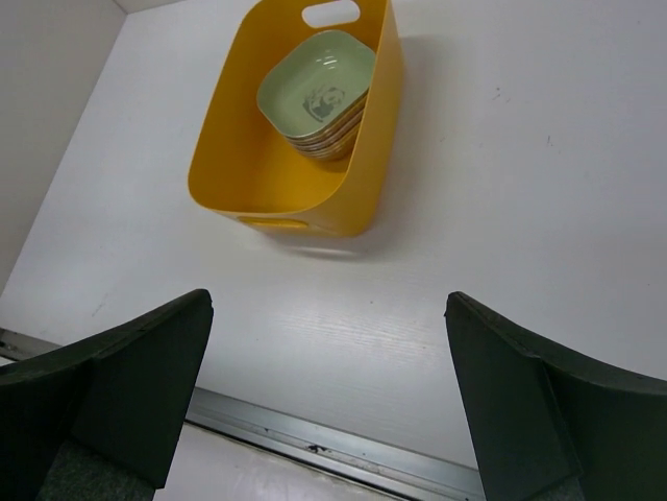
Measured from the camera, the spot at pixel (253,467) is 433 mm away.
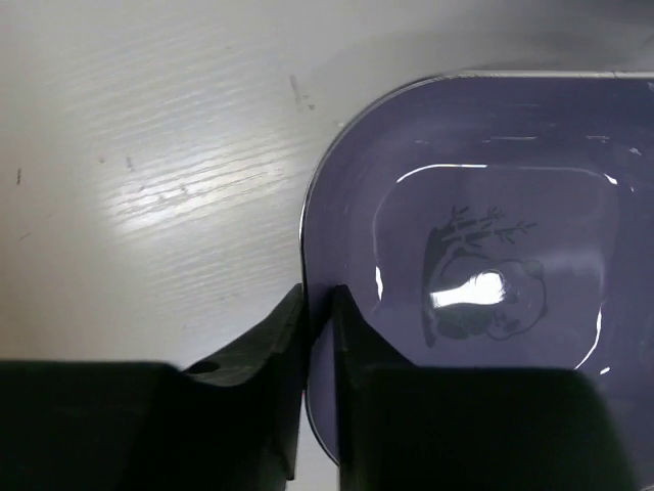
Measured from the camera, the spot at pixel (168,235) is 158 mm away.
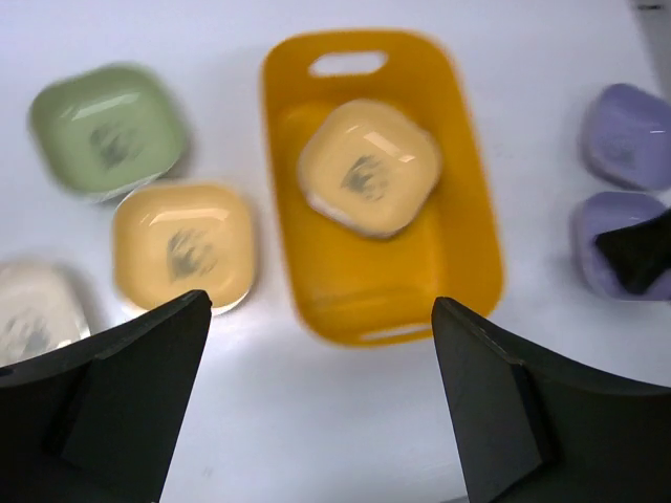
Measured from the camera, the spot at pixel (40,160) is 453 mm away.
